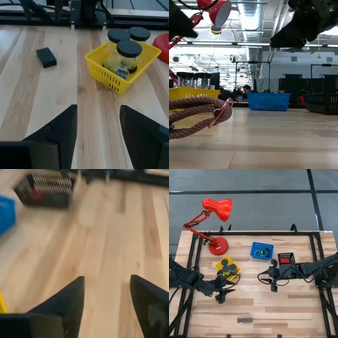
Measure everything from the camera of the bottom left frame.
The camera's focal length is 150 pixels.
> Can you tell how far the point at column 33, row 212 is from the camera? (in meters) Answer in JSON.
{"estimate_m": 0.427}
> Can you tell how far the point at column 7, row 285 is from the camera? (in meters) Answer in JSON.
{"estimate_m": 0.282}
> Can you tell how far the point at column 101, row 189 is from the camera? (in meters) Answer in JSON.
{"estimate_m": 0.524}
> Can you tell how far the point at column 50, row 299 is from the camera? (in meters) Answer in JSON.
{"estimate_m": 0.070}
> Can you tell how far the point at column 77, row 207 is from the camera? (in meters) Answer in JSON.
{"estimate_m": 0.449}
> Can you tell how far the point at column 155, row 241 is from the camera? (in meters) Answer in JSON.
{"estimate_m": 0.364}
